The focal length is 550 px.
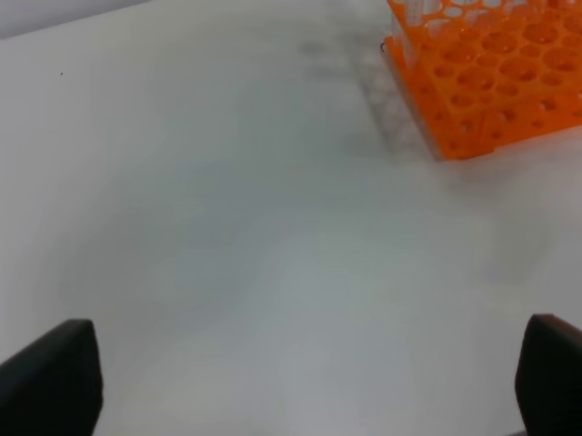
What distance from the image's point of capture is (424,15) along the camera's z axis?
473mm

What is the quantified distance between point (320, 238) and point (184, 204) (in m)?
0.12

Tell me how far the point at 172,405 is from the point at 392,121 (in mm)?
286

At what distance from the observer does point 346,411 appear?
32.6 cm

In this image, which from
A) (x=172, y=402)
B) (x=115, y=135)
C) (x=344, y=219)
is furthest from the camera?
(x=115, y=135)

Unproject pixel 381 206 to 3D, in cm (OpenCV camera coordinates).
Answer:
(6.9, -0.6, 41.8)

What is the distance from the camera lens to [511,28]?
1.508 ft

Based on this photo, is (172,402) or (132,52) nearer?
(172,402)

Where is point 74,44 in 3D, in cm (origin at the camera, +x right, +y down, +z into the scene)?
(-23.2, -18.4, 59.9)

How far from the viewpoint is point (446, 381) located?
330 mm

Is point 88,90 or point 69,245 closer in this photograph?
point 69,245

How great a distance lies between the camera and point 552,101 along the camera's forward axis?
1.429 feet

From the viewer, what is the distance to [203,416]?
1.094ft

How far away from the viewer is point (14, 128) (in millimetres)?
522

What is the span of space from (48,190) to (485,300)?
353 millimetres

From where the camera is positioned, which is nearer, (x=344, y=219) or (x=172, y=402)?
(x=172, y=402)

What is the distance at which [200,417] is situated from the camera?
33.3 cm

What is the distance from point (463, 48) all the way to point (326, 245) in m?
0.20

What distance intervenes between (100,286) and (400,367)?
21.7cm

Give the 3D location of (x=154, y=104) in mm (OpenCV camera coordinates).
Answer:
(-128, -104, 522)

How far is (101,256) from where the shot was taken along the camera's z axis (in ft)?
1.37

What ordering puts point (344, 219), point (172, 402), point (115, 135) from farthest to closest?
point (115, 135)
point (344, 219)
point (172, 402)

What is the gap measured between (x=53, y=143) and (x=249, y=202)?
0.659 ft
